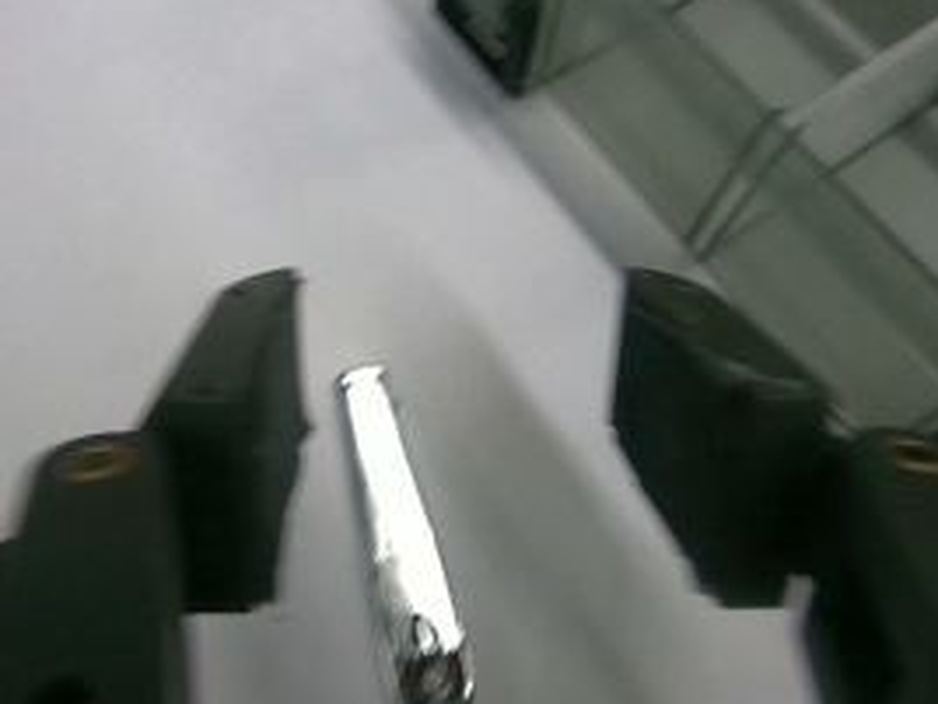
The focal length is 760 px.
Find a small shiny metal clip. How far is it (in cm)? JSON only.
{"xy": [425, 642], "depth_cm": 12.0}
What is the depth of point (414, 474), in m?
0.131
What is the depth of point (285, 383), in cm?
9.2
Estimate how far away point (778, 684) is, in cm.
11.8
